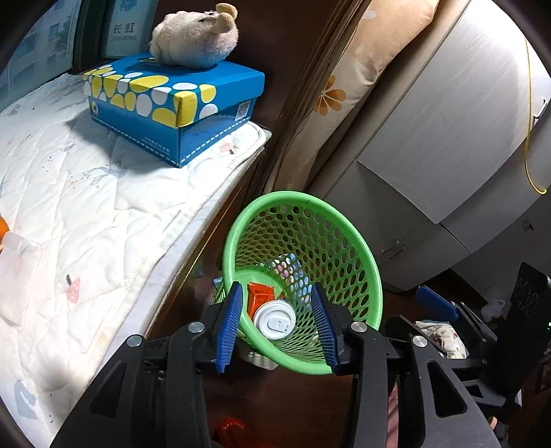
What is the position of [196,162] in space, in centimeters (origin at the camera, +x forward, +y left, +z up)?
(21.4, 8.7, 8.0)

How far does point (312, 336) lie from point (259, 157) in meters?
0.341

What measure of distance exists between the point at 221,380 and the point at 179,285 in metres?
0.553

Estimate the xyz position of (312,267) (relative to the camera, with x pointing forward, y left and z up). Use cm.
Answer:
(45.3, -8.1, -7.2)

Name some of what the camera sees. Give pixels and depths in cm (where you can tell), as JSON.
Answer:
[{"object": "floral curtain", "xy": [344, 92], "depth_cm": 46.3}, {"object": "lid", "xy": [274, 320], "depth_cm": 42.7}, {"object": "white quilted bed cover", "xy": [86, 214]}, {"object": "plush toy", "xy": [194, 34]}, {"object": "grey cabinet", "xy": [430, 155], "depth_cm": 42.3}, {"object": "blue spotted box", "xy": [175, 103], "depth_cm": 13.4}]

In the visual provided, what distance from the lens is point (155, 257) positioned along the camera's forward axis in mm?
151

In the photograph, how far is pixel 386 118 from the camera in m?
0.420

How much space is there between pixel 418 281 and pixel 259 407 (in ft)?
2.897

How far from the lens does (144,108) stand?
0.144 meters

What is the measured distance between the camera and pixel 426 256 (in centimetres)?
71.0

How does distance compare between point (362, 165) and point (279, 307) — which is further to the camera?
point (362, 165)

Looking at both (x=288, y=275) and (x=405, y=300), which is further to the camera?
(x=405, y=300)

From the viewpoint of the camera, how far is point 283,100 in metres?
0.273

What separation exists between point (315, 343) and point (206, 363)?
1.064 feet

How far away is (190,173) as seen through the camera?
20.4 cm

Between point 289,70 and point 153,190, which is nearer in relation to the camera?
point 153,190

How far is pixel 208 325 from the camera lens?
0.081 meters

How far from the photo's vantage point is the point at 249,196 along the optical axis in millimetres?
450
